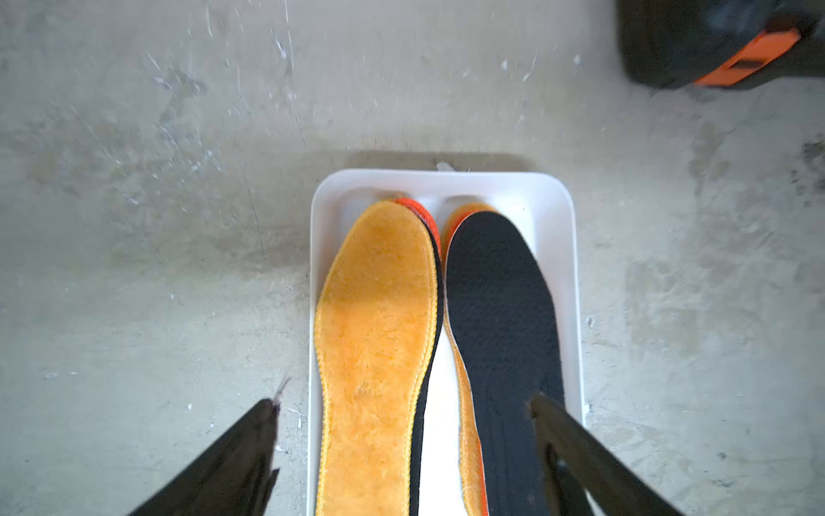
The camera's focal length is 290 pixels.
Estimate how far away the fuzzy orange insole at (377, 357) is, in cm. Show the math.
Actual size: about 7.4 cm
Opposite edges: (317, 357), (431, 357)
Apparent size = 431 - 317 = 114 px
Distance from the camera = focal length * actual size / apparent size = 290 * 7.4 / 114 = 18.8 cm
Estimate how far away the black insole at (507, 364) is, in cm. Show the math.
Actual size: about 7.2 cm
Opposite edges: (466, 372), (560, 354)
Apparent size = sqrt((560 - 466)^2 + (372 - 354)^2) = 96 px
Distance from the camera = focal length * actual size / apparent size = 290 * 7.2 / 96 = 21.8 cm
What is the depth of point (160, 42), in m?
0.230
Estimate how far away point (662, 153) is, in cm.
27.0
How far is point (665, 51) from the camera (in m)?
0.227
